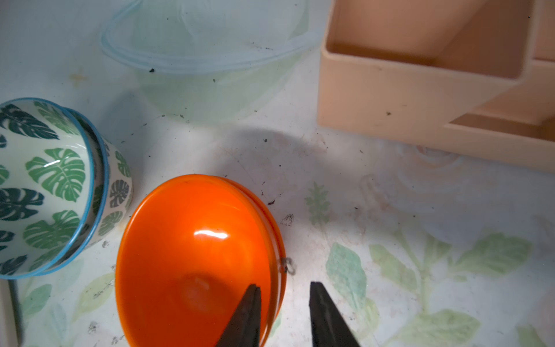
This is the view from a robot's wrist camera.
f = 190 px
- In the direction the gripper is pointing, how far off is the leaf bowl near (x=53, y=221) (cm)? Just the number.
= 8
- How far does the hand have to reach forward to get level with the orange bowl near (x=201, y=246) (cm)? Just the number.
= 4
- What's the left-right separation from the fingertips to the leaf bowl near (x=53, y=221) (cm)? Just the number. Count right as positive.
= -21
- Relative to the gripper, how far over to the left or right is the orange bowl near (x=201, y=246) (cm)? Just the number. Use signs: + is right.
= -6
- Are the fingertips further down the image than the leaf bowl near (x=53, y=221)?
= yes
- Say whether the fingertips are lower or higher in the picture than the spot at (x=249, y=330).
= higher
